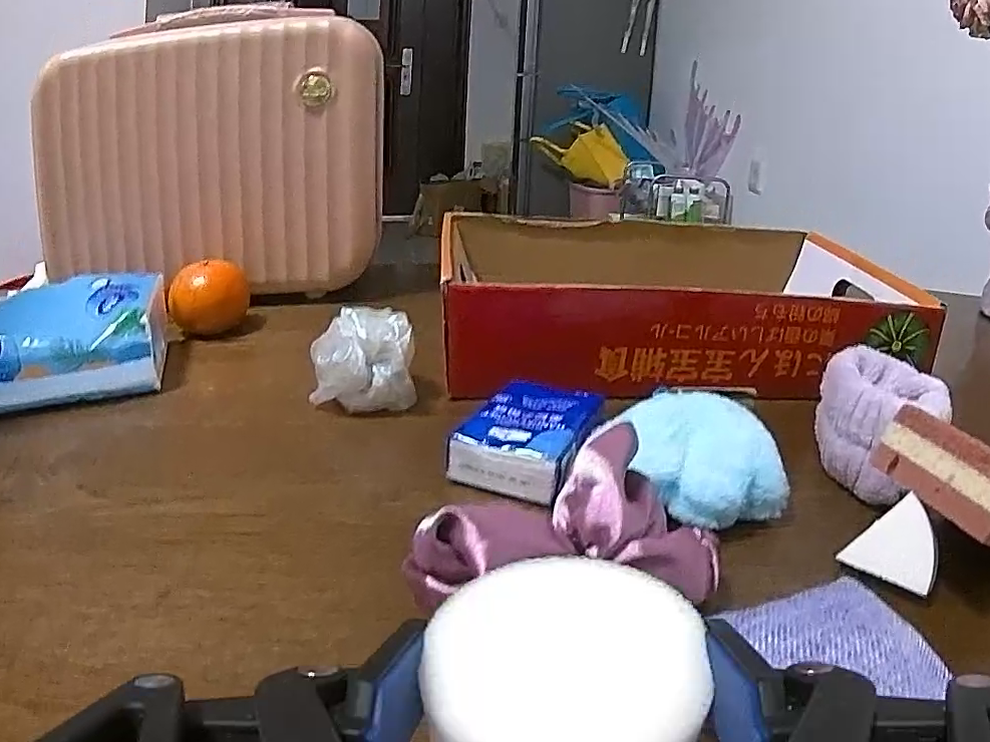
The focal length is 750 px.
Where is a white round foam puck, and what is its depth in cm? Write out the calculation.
Pixel: (564, 670)
Opposite edges: (422, 698), (711, 698)
Size in pixels = 711 - 422 = 289 px
Physical size ≈ 4.9 cm
Depth = focal length · physical size / size in pixels = 750 · 4.9 / 289 = 12.7 cm
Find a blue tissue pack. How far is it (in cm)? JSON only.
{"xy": [84, 335], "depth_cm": 38.3}
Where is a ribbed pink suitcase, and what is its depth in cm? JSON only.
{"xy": [219, 131], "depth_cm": 50.3}
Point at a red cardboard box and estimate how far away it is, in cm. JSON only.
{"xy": [620, 308], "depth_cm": 41.8}
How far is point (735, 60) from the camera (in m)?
2.028
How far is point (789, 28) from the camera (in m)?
1.658
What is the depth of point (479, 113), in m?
4.464
